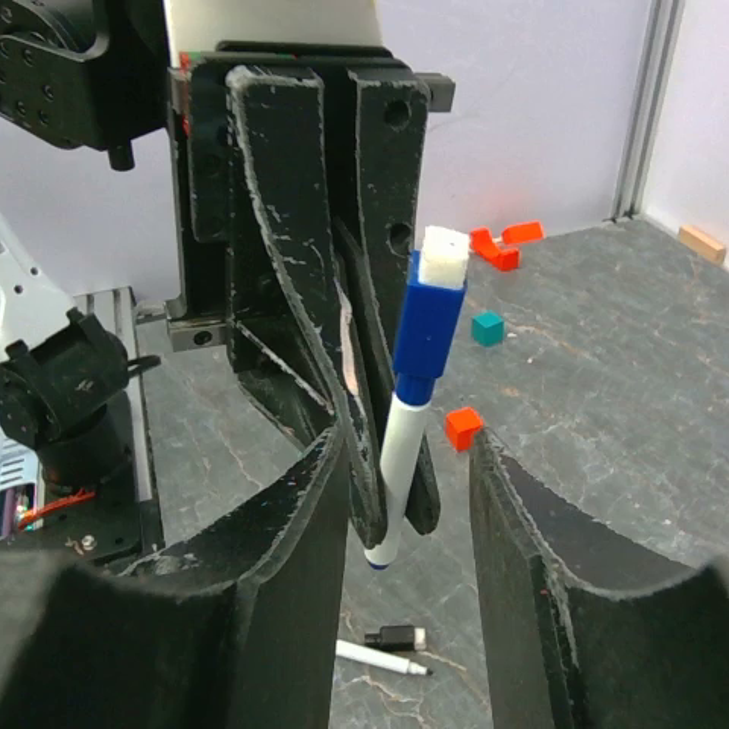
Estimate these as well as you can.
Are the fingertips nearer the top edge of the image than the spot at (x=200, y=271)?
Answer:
No.
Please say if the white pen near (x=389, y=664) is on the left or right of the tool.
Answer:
Easy: left.
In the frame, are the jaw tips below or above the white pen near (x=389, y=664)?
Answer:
In the frame, the jaw tips are above the white pen near (x=389, y=664).
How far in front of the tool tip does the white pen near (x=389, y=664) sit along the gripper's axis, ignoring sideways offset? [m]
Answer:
Approx. 0.036 metres.
